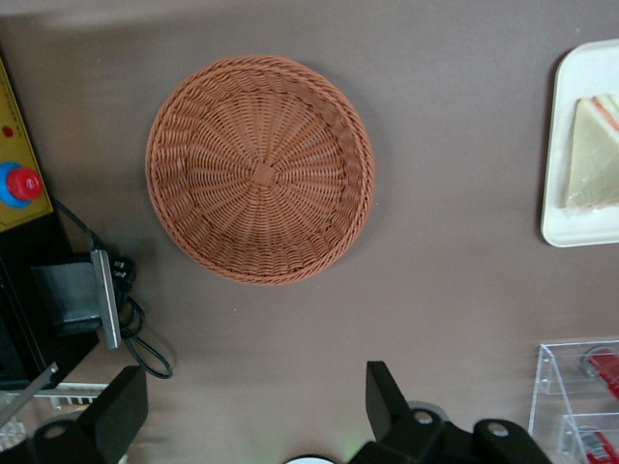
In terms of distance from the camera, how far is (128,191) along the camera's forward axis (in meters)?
0.547

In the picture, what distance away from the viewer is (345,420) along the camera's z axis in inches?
26.67

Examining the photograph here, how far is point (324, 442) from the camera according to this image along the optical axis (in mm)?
697

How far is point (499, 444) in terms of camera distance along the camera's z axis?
0.092 meters

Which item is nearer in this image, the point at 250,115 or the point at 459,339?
the point at 250,115

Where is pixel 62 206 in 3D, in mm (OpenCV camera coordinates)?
(-372, -46, 554)

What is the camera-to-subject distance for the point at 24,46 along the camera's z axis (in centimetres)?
48.7

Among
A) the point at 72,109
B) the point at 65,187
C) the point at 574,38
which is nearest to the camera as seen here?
the point at 574,38

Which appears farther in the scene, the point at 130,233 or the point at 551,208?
the point at 130,233

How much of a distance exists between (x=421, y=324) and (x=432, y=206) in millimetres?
197

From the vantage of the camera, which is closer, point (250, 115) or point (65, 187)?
point (250, 115)

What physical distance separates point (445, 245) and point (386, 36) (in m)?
0.298

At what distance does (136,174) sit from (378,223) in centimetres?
35.7

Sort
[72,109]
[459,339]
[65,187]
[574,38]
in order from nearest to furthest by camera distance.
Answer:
1. [574,38]
2. [72,109]
3. [65,187]
4. [459,339]

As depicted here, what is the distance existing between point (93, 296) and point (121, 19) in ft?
1.250

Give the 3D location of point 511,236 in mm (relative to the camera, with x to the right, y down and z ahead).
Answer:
(293, -1, 549)

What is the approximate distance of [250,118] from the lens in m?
0.490

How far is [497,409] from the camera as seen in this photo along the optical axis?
657 millimetres

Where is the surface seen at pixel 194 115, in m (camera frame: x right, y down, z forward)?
(-0.152, -0.157, 0.483)

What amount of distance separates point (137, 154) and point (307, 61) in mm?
267

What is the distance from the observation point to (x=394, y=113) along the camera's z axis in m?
0.497

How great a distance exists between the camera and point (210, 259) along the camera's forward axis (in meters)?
0.525

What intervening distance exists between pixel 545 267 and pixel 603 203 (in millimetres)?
116
